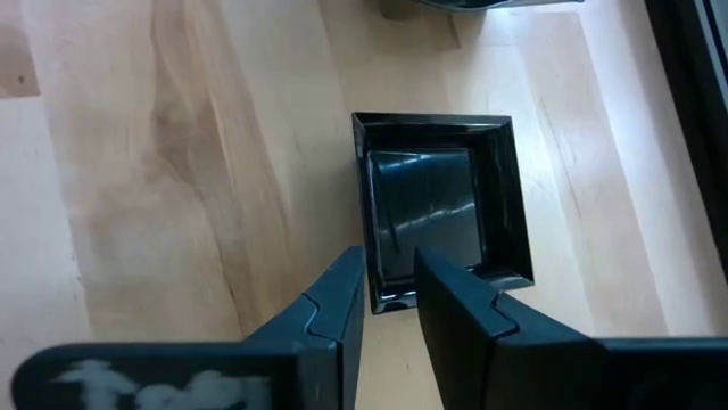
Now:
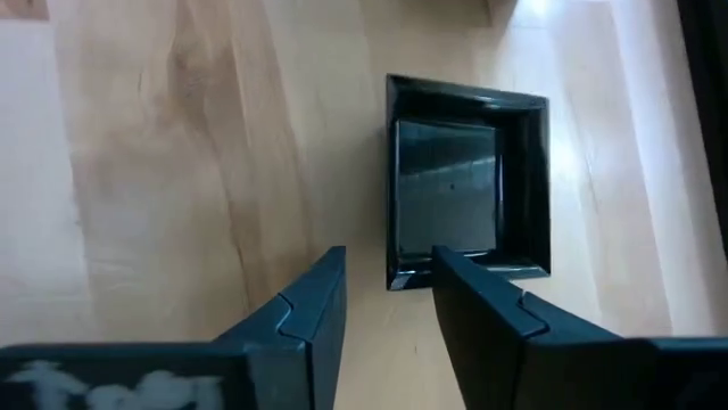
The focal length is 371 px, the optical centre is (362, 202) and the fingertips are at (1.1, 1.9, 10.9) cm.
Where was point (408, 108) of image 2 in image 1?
[378, 141]
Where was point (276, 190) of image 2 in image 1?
[263, 231]
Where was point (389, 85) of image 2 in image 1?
[356, 123]
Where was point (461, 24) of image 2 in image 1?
[429, 49]
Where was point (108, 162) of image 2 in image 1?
[103, 220]
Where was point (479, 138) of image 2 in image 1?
[452, 159]
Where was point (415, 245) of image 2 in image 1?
[397, 269]
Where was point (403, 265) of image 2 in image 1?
[387, 287]
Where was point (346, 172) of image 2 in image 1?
[326, 207]
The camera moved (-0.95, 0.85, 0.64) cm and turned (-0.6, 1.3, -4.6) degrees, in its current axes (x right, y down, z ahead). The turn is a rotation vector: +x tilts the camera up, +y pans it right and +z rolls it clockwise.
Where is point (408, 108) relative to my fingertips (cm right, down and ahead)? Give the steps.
Same point in image 1: (378, 141)
Lens distortion: small
Without the rotation = (378, 141) rotated by (0.6, -1.3, 4.6) degrees = (375, 138)
Disparity in x = 375 - 408 = -33 px
Pixels from centre = 375 - 362 = 13 px
Depth = (focal length * move right - pixels from centre * move ahead) / disparity = (371 * (-0.95) - 13 * 0.64) / (-33) = (-352.45 - 8.32) / (-33) = -360.77 / (-33) = 10.9 cm
Right of the camera = (x - centre x) * depth / focal length = (408 - 362) * 10.9 / 371 = 1.4 cm
Down from the camera = (y - centre y) * depth / focal length = (108 - 202) * 10.9 / 371 = -2.8 cm
Offset = (right, down, depth) - fingertips = (1.4, -2.8, 10.9) - (1.1, 1.9, 10.9) = (0.3, -4.7, 0.0) cm
Between the fingers? no
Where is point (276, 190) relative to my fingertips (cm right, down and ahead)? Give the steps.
Same point in image 1: (263, 231)
Lens distortion: small
Without the rotation = (263, 231) rotated by (0.6, -1.3, 4.6) degrees = (252, 219)
Disparity in y = 219 - 190 = 29 px
Pixels from centre = 219 - 202 = 17 px
Depth = (focal length * move down - pixels from centre * move ahead) / disparity = (371 * 0.85 - 17 * 0.64) / 29 = (315.35 - 10.88) / 29 = 304.47 / 29 = 10.5 cm
Right of the camera = (x - centre x) * depth / focal length = (276 - 362) * 10.5 / 371 = -2.4 cm
Down from the camera = (y - centre y) * depth / focal length = (190 - 202) * 10.5 / 371 = -0.3 cm
Offset = (right, down, depth) - fingertips = (-2.4, -0.3, 10.5) - (1.1, 1.9, 10.9) = (-3.5, -2.2, -0.4) cm
Between the fingers? no
